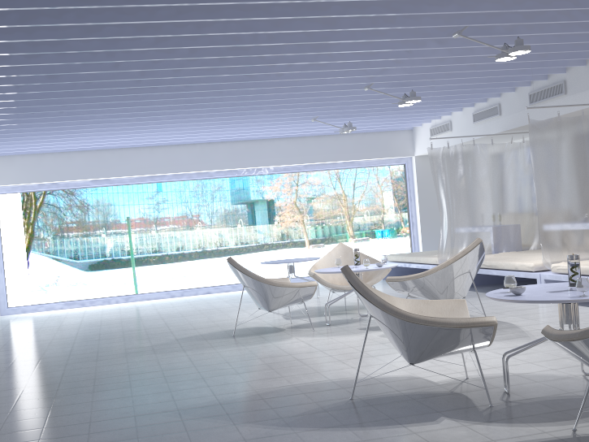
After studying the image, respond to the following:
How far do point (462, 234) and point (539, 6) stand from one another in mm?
4451

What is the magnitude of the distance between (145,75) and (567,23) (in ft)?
12.2

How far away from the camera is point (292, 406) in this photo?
3985 millimetres

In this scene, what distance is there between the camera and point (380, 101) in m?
9.38

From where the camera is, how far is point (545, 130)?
745 cm

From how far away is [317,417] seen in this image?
373cm

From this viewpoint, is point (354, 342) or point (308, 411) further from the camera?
point (354, 342)

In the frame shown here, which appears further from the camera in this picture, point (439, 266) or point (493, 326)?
point (439, 266)

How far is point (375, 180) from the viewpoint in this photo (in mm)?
14243

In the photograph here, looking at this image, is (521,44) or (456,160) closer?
(521,44)

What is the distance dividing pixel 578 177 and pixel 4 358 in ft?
19.5

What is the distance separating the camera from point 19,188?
1102cm

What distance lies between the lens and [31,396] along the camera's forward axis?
15.6 ft

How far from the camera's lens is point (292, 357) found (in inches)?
216

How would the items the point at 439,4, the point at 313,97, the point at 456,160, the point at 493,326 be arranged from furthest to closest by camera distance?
the point at 456,160 > the point at 313,97 > the point at 439,4 > the point at 493,326

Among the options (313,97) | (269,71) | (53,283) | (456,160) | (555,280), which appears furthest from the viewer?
(53,283)

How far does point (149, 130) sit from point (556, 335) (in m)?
7.84

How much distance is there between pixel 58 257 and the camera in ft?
41.6

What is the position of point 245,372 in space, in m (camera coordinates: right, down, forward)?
(-0.34, 1.07, 5.04)

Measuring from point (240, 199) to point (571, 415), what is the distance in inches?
412

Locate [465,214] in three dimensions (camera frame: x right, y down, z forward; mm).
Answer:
(2250, -76, 9647)

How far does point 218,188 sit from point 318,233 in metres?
2.12

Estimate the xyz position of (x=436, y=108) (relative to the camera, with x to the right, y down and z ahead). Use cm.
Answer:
(199, -158, 1033)
